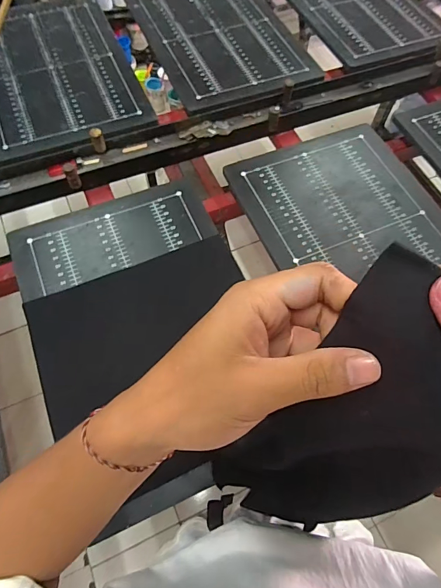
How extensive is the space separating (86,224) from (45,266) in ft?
0.390

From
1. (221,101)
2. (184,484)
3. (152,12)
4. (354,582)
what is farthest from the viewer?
(152,12)

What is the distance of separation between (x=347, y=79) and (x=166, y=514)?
1.358 meters

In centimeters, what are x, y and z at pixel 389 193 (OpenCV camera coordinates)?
(37.4, -22.2, 83.9)

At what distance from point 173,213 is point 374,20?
894mm

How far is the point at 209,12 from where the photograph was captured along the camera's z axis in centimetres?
112.5

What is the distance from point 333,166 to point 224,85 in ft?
1.210

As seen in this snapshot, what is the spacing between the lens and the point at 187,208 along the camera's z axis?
32.21 inches

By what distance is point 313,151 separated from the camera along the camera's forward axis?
35.32 inches

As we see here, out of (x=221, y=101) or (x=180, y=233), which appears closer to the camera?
(x=180, y=233)

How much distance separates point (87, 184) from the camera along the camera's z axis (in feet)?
2.762

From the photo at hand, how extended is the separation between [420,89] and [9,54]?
3.484ft

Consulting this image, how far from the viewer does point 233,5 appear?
1.144m

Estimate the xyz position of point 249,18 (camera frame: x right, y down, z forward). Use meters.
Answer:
(0.085, -0.795, 1.120)

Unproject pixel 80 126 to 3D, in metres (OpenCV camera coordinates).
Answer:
(-0.326, -0.390, 0.910)

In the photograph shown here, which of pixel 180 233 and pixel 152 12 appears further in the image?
pixel 152 12

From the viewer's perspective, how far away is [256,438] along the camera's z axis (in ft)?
1.950

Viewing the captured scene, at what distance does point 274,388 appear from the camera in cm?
16.9

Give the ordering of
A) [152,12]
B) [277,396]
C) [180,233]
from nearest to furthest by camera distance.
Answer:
[277,396]
[180,233]
[152,12]

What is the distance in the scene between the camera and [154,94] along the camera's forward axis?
193.3 centimetres

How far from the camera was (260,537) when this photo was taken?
401mm

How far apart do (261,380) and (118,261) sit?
2.081 feet

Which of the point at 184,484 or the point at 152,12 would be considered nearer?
the point at 184,484
